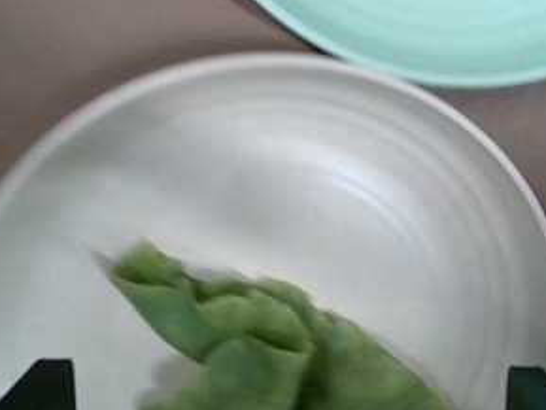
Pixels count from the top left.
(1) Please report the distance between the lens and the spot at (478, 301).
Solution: ~0.256 metres.
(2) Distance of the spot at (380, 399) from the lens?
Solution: ~0.249 metres.
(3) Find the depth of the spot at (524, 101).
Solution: ~0.243 metres.
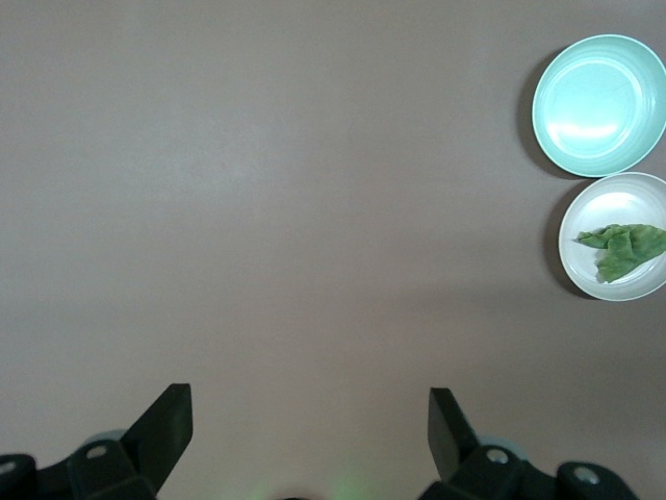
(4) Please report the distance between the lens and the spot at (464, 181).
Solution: ~0.625 metres.
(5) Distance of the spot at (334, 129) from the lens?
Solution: ~0.617 metres.
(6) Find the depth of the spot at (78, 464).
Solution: ~0.100 metres.
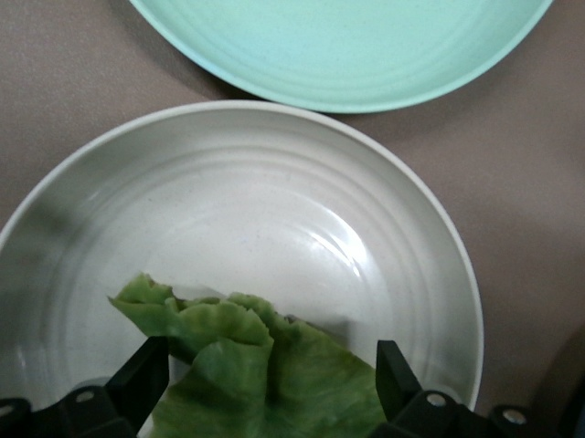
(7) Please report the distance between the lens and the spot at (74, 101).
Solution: ~0.148 metres.
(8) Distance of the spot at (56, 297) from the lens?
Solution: ~0.142 metres.
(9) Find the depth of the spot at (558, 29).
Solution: ~0.165 metres.
